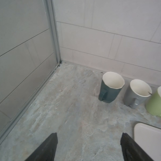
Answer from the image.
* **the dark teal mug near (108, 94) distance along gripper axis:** 23.5 centimetres.
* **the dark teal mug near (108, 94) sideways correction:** 7.9 centimetres to the right.
